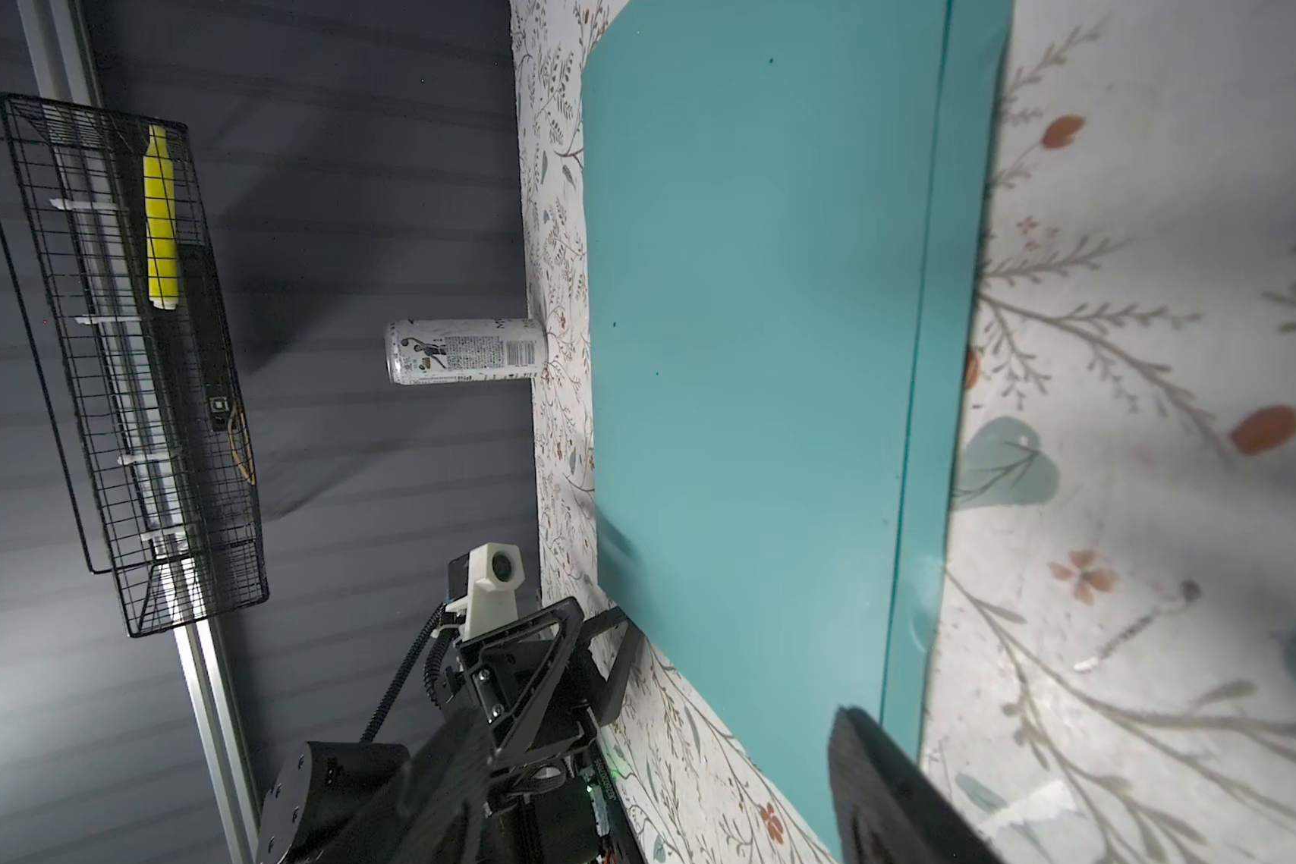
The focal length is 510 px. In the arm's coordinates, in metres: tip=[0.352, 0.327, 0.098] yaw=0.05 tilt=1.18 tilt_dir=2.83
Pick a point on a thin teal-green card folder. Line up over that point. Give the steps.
Thin teal-green card folder: pixel (785, 130)
Where the gripper would land: (963, 635)
Gap right in the picture ≈ -0.067 m
Gap up in the picture ≈ 0.137 m
Picture right, in the arm's axes = (cos(yaw), sin(yaw)) = (cos(0.05), sin(0.05)) = (0.999, 0.050)
Picture up, in the arm's axes = (-sin(yaw), cos(yaw)) = (-0.050, 0.999)
Move = gap right × picture right + gap up × picture up = -0.067 × (0.999, 0.050) + 0.137 × (-0.050, 0.999) = (-0.074, 0.134) m
Goal = tip + move = (0.352, 0.327) + (-0.074, 0.134) = (0.278, 0.461) m
Distance to move = √((-0.074)² + 0.134²) = 0.153 m
Lined up to begin with (within 0.02 m)? 0.153 ≥ 0.02, so no
